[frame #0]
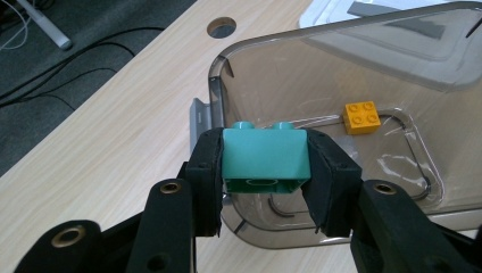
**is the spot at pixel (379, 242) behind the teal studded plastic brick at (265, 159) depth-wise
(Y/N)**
N

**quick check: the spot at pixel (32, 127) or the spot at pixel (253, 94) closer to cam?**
spot at pixel (253, 94)

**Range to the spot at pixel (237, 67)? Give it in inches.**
9

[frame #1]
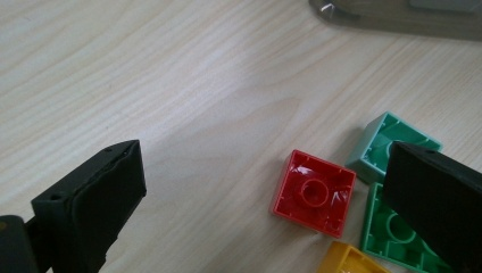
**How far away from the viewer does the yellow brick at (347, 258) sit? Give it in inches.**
4

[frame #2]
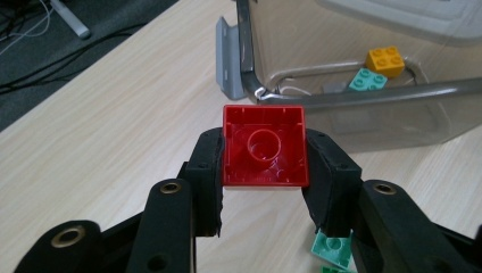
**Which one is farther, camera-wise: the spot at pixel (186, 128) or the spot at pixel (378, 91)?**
spot at pixel (186, 128)

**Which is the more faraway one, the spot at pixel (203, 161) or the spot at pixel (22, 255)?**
spot at pixel (22, 255)

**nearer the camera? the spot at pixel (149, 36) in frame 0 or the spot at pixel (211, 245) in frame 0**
spot at pixel (211, 245) in frame 0

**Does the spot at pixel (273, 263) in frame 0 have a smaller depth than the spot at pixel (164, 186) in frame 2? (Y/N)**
N

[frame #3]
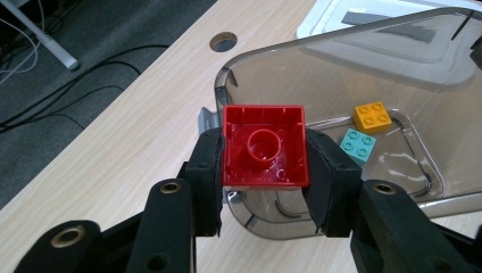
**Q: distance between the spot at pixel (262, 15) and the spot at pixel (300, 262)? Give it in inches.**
16

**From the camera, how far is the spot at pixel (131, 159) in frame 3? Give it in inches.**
14

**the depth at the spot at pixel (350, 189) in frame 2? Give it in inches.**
3

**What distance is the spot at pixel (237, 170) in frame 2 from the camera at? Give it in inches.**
4

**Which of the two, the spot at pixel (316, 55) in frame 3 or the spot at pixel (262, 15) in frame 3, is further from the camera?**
spot at pixel (262, 15) in frame 3

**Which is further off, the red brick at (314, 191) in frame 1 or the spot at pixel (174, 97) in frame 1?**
spot at pixel (174, 97) in frame 1

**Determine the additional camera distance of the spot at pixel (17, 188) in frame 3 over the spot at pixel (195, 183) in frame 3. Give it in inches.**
41

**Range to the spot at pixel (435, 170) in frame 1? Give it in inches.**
3

